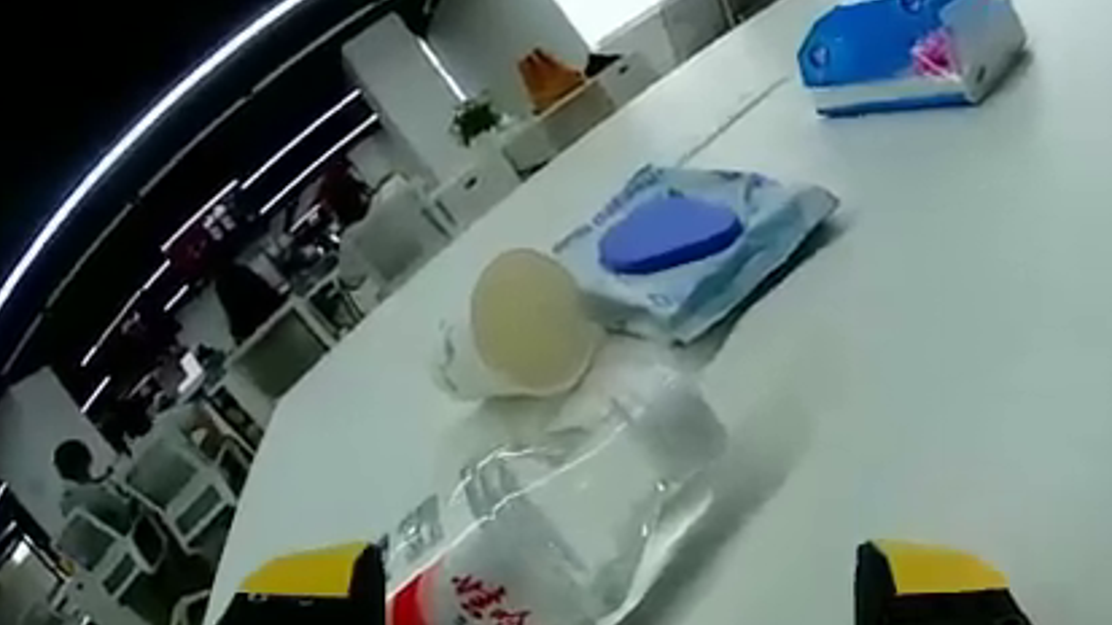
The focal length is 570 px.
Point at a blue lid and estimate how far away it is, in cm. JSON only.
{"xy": [679, 246], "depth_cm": 30.7}
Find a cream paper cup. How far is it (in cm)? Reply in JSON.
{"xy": [520, 324], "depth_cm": 27.4}
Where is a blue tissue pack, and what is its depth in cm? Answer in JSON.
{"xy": [911, 47], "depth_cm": 29.0}
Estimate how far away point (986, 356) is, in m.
0.149
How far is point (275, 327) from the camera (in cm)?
216.9
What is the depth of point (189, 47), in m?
2.859
